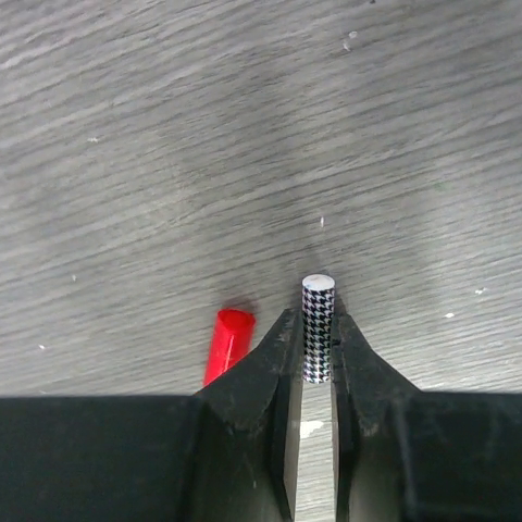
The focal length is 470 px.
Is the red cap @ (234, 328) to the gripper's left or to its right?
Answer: left
